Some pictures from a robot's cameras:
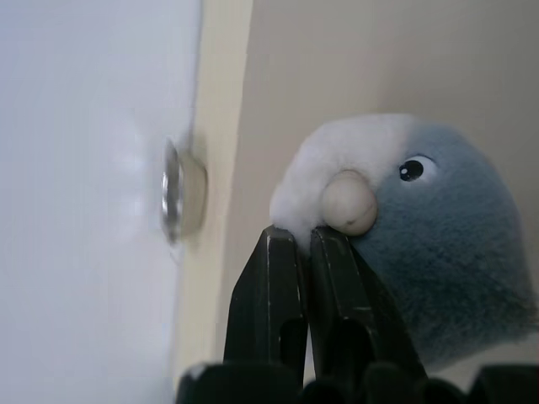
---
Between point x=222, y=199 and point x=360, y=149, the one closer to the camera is point x=360, y=149.
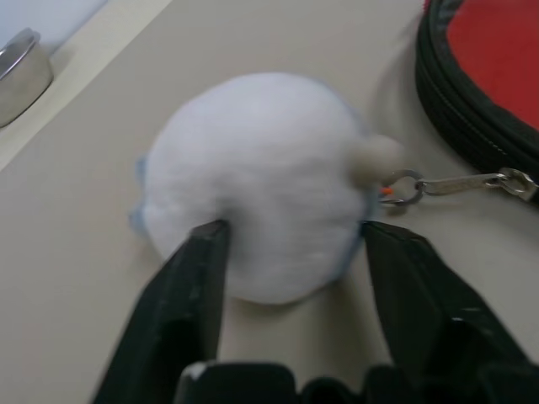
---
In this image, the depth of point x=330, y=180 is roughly 101 mm.
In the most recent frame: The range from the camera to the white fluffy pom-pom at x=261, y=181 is 98 mm.
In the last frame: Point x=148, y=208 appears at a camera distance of 122 mm.
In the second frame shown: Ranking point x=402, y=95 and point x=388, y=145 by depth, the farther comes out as point x=402, y=95.
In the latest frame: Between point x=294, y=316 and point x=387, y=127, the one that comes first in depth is point x=294, y=316.
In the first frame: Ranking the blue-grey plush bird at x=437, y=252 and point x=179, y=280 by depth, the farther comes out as point x=179, y=280.
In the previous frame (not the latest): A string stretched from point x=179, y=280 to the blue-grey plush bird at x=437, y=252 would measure 599 mm.
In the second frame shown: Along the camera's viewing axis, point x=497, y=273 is 104 mm out.
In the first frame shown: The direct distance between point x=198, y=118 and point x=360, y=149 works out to 488 mm.
